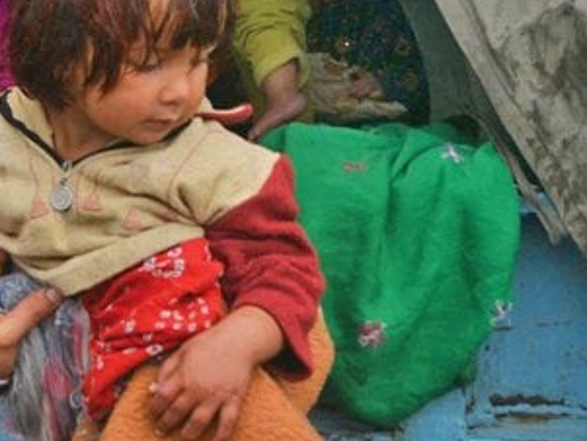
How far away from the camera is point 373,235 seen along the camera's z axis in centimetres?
272

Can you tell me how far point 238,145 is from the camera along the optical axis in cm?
228

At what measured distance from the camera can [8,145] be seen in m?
2.35

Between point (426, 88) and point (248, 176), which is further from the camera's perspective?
point (426, 88)

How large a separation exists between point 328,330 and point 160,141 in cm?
55

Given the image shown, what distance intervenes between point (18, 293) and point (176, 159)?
11.7 inches

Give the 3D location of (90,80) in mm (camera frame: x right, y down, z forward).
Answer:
(-243, -167, 2159)

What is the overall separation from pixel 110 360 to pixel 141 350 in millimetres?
44

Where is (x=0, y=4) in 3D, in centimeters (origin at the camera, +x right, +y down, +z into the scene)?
(-47, -35, 290)

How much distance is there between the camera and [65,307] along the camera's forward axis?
2317 millimetres

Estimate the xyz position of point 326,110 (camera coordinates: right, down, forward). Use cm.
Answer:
(6, -19, 306)

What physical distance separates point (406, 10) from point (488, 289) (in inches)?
21.9

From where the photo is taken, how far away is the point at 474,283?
2.71 metres

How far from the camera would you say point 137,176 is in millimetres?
2235

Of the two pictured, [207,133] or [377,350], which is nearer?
[207,133]

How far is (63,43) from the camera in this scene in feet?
7.06

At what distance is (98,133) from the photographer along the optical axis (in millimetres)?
2283

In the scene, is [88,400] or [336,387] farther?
[336,387]

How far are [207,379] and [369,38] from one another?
1154 millimetres

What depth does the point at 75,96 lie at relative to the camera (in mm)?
2213

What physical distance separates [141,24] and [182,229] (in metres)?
0.27
